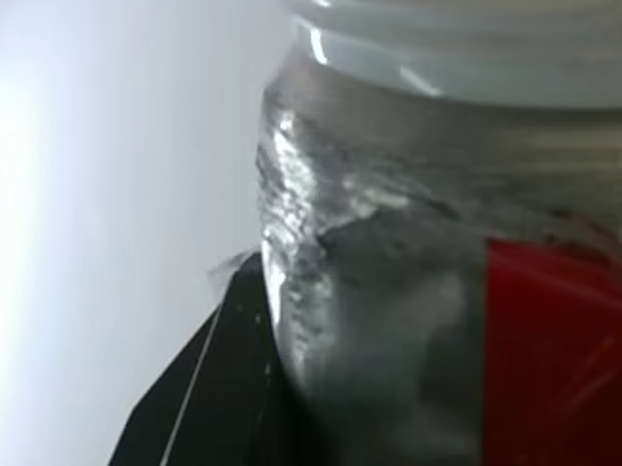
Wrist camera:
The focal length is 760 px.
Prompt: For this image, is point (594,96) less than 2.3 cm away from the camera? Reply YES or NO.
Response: NO

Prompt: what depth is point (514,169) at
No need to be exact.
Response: Around 5 cm

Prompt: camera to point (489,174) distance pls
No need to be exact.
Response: Around 5 cm

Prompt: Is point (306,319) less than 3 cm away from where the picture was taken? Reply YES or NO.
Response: NO

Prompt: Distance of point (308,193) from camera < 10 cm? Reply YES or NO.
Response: YES

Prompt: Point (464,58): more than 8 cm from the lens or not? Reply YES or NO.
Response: NO

